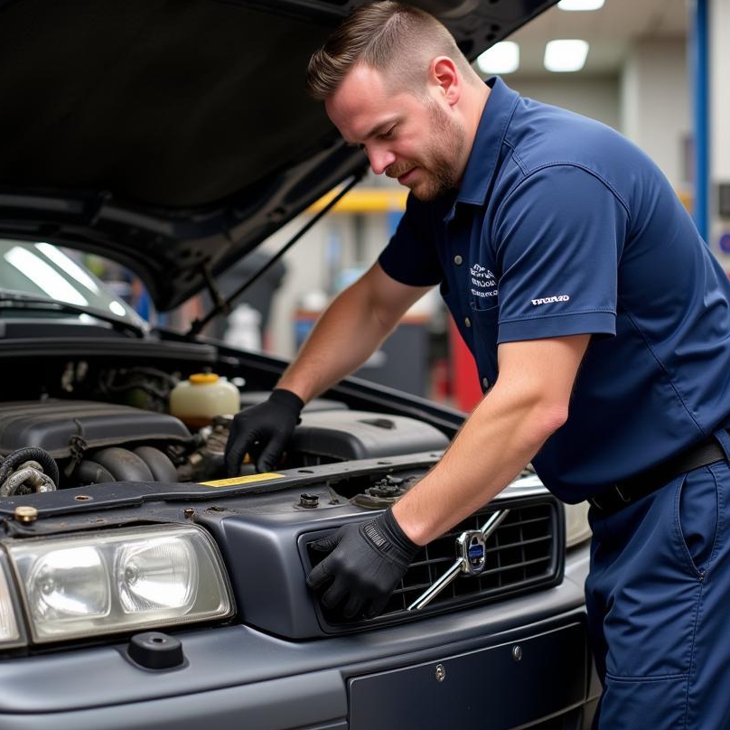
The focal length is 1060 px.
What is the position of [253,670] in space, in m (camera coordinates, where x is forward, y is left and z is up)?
(1.43, 0.15, -0.42)

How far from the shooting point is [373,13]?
5.92ft

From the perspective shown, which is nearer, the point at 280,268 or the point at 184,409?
the point at 184,409

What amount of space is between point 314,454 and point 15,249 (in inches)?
45.1

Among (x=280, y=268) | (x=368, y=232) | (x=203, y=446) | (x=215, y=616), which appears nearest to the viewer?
(x=215, y=616)

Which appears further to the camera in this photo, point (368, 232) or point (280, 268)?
point (368, 232)

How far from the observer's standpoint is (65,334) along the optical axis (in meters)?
2.66

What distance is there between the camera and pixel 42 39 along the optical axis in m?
1.95

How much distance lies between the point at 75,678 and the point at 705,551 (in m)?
0.95

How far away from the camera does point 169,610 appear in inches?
58.6

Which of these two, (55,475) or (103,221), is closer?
(55,475)

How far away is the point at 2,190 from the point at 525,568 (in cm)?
147

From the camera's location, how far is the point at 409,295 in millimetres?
2271

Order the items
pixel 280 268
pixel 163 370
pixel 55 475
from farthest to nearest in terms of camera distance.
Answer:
pixel 280 268 → pixel 163 370 → pixel 55 475

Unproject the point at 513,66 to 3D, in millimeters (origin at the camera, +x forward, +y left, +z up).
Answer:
(15670, -2191, 4406)

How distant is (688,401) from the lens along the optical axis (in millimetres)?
1689

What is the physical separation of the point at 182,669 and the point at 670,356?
887mm

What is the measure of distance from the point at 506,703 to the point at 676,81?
14454 mm

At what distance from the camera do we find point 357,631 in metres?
1.58

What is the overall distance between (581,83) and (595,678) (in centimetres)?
1597

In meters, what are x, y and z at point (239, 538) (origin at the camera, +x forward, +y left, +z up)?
(1.57, 0.19, -0.26)

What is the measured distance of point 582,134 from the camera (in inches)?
65.9

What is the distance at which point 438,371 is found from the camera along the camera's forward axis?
1348 cm
